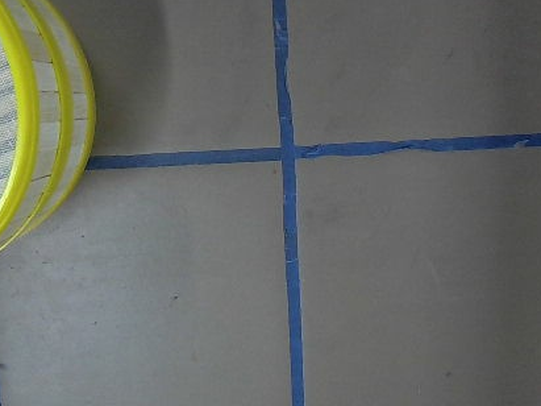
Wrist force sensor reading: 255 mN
1. From the camera's point of view, is the point at (61, 123) or the surface at (9, 398) farther away?
the surface at (9, 398)
2. So how far away from us is the surface at (298, 17) in this picture? I need it in m. A rough figure will do.
about 0.44 meters
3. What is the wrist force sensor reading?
255 mN
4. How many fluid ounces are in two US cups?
There are 16 US fluid ounces in two US cups.
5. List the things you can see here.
Blue tape, a round yellow-rimmed object, a grey-brown surface
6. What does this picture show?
A grey-brown surface marked with a cross of blue tape, with part of a round, yellow-rimmed object at the left edge.
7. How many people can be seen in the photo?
There are no people in the photo.
